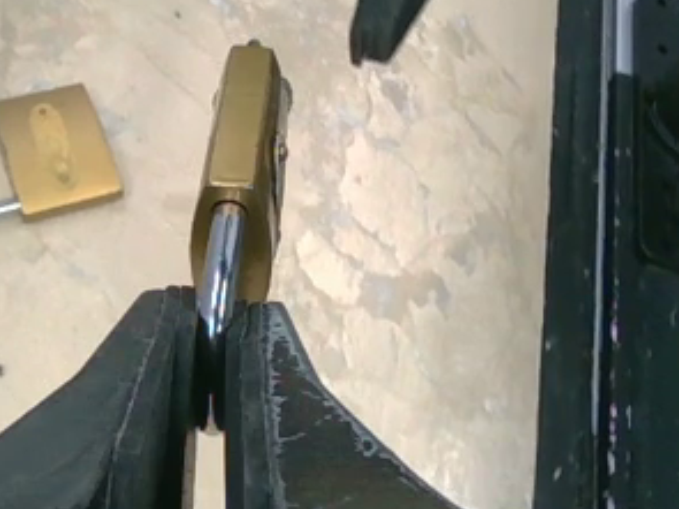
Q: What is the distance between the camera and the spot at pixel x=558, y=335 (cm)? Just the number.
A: 53.0
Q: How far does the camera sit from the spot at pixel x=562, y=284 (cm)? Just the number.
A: 54.4
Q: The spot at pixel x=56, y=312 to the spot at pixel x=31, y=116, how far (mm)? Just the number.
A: 100
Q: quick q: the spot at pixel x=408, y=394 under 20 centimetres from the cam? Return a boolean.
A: false
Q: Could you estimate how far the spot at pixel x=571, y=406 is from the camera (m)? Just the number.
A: 0.515
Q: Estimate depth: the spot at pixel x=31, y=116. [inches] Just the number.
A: 19.0
